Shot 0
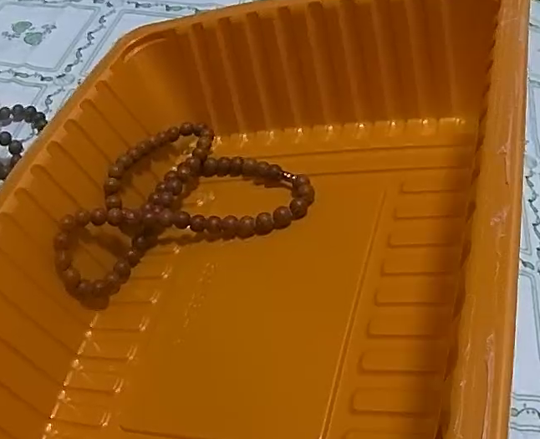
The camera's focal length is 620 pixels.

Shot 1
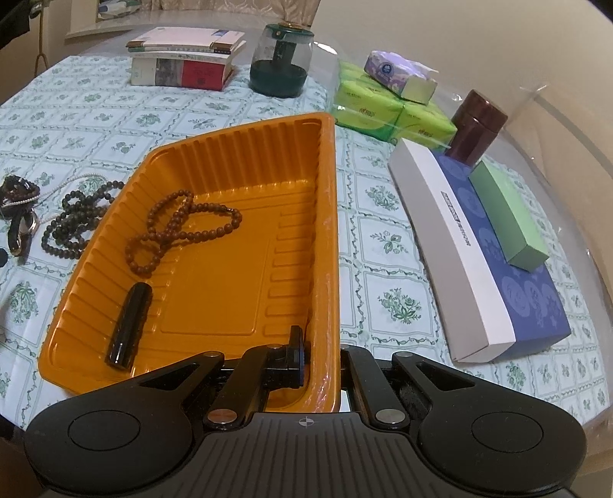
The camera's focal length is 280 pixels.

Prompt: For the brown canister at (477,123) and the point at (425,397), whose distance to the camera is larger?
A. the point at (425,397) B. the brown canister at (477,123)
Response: B

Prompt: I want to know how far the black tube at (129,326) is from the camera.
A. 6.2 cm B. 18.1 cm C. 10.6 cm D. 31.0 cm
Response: B

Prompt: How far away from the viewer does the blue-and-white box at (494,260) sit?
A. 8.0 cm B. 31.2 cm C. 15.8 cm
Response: B

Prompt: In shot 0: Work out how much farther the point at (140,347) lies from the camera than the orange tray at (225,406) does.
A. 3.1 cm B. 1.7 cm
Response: A

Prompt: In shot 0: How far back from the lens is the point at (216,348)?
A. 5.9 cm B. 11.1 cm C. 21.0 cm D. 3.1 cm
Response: C

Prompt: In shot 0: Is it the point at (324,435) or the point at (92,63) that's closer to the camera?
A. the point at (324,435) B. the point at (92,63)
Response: A

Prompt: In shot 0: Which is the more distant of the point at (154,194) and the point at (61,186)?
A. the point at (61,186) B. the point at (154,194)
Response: B

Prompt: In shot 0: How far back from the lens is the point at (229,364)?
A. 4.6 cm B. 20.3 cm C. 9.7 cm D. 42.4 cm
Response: B

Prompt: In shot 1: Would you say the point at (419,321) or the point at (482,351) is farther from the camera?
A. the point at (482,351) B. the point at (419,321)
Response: B

